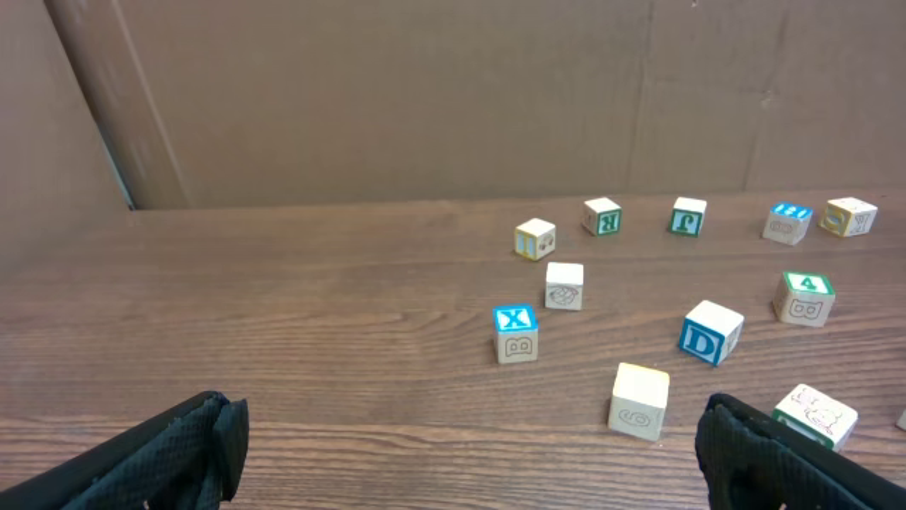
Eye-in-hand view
1. Side of the white cube at (564, 274) with respect to the end effector: left or right?
It's right for the white cube at (564, 274).
2. How far ahead along the tool axis is the pale cube at (643, 383) from the TCP?
5.7 inches more.
3. Lateral offset, tool tip to the pale cube at (643, 383)?
Something like 4.5 inches right.
4. How far is the white cube at (564, 274) from me, looking through this camera?
Depth: 15.2 inches.
